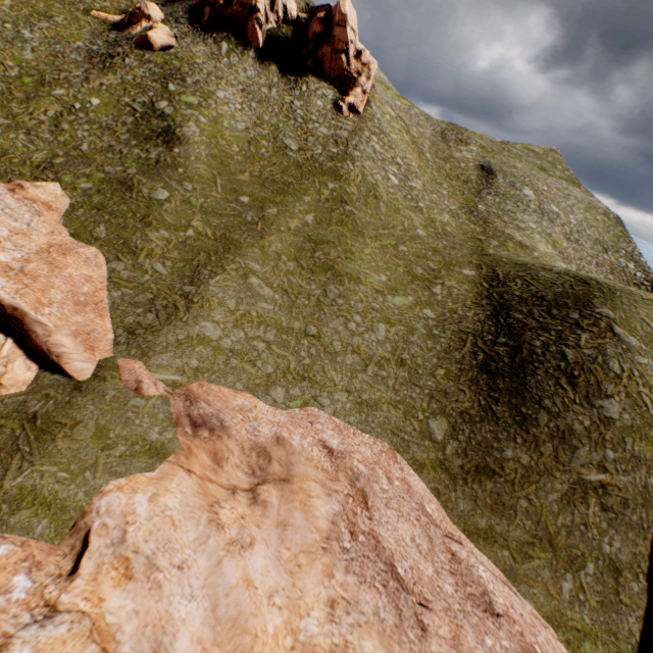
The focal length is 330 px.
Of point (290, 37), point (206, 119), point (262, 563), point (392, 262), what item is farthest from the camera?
point (290, 37)

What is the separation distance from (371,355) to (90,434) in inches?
638

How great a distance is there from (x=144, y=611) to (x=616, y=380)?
2767 cm

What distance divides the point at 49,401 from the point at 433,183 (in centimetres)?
4469

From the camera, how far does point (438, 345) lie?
24047 millimetres

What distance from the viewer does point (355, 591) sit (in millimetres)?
13367

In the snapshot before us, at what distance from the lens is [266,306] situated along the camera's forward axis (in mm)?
22344

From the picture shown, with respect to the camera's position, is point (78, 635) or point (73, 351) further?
point (73, 351)

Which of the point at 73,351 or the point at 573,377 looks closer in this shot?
the point at 73,351

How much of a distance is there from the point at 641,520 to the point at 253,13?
57.5 meters

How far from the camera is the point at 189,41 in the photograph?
123 ft

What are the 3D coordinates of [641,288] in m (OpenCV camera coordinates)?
(42.39, -5.15, 43.97)

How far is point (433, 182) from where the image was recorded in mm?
43219

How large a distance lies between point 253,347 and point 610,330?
24232 millimetres

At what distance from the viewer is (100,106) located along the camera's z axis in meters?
30.7

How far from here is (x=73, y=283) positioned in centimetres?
1938

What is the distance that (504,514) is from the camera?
1816 cm

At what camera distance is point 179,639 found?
11.1 metres

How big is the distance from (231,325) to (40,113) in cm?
2806

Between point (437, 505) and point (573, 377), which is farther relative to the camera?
point (573, 377)

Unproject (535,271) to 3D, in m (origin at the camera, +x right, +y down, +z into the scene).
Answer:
(18.10, -4.74, 28.33)

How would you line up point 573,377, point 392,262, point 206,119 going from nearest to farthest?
point 573,377, point 392,262, point 206,119

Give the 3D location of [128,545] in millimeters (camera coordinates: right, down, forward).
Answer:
(-7721, 8515, 12703)
